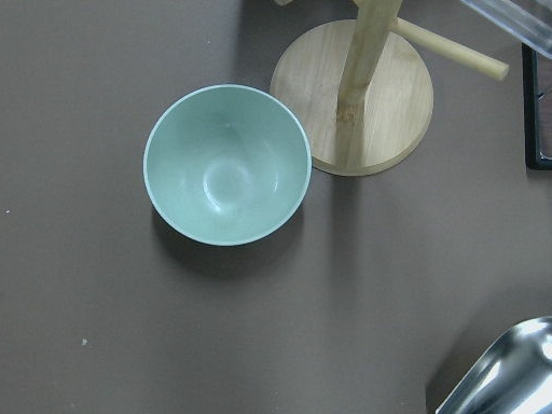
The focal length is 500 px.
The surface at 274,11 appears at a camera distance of 49.5 cm.
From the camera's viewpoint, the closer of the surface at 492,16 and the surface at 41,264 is the surface at 492,16.
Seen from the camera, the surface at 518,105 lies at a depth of 47.2 cm.
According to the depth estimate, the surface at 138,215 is 45.1 cm from the camera.
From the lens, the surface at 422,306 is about 43.2 cm away.
